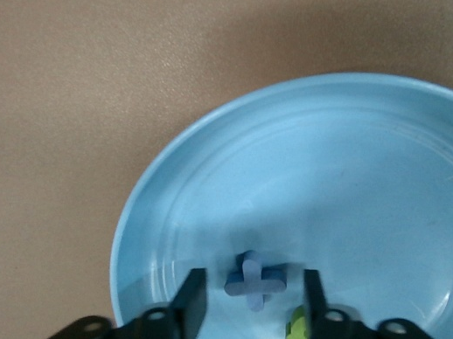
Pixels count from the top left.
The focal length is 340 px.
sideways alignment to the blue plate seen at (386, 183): 6.0 centimeters to the right
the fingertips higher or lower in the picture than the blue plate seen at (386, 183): lower
